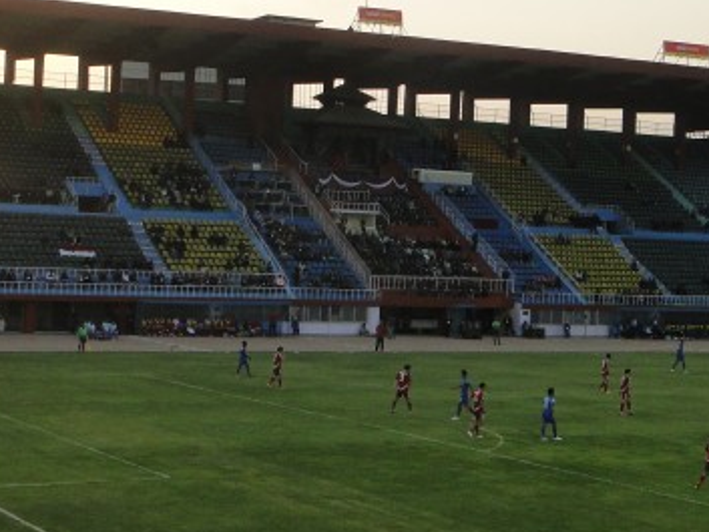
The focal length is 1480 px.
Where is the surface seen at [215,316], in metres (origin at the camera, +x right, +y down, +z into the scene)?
(-7.13, 2.57, 75.90)

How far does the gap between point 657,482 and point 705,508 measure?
123 inches

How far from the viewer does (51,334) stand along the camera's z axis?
7204cm

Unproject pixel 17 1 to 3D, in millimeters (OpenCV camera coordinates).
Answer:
(-18114, -14209, 78103)

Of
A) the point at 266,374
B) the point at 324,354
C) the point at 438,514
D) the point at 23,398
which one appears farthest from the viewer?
the point at 324,354

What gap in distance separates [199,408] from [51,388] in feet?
21.1

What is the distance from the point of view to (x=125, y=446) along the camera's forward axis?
35909 millimetres

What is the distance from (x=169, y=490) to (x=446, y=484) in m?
6.06

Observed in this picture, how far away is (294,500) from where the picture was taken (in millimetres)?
29612

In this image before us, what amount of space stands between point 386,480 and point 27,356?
3027cm

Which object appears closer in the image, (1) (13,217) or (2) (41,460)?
(2) (41,460)

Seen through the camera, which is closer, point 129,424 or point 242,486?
point 242,486

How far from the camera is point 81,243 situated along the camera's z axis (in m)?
76.5

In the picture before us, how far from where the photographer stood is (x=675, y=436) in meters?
41.4

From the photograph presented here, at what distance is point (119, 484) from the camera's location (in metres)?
30.6

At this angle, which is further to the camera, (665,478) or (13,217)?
(13,217)

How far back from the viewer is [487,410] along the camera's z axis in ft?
151

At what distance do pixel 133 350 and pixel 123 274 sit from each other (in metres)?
11.3

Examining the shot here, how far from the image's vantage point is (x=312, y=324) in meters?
79.0

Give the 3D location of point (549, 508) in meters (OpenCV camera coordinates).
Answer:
(3.84, 4.79, 29.60)

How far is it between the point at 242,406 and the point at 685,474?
49.6ft

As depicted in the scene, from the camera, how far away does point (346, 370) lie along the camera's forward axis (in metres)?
58.7

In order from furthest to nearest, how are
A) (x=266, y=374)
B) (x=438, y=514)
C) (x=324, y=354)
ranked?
(x=324, y=354) > (x=266, y=374) > (x=438, y=514)
